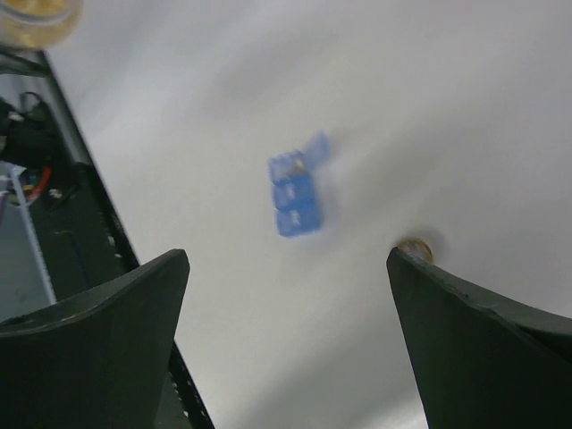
Input: How far must the fingertips go to be at the small light-blue pill box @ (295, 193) (mm)? Digits only.
Output: 210
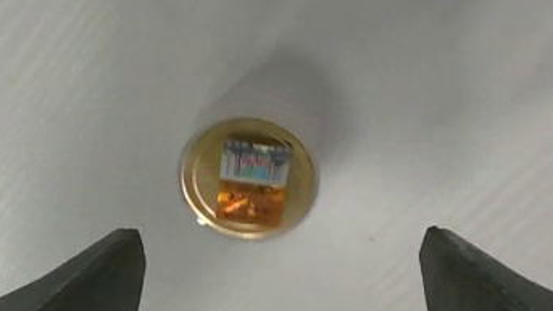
Input: How far must the fingertips go to be at the round gold cap @ (247, 178) (mm)? Digits only.
Output: 27
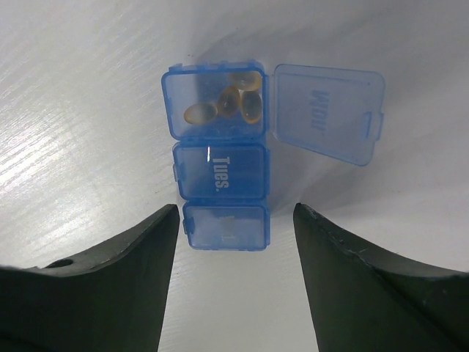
Input: How far must the fingertips go to be at the pill box @ (223, 183) (mm)? Digits only.
Output: 30
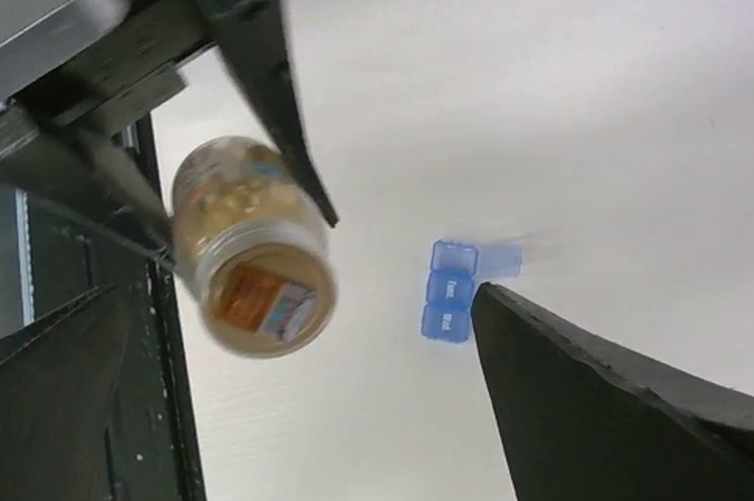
Input: How far must the fingertips go to be at the bottle (mm)? Digits only.
Output: 26
